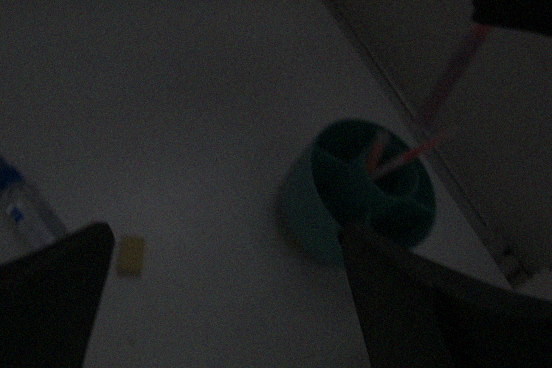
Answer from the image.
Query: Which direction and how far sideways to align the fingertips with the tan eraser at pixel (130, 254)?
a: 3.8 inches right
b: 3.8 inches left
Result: b
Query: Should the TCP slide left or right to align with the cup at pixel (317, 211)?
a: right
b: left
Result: a
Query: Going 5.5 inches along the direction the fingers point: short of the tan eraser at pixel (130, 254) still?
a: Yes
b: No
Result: b
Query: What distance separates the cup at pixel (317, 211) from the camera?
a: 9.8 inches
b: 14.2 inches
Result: b
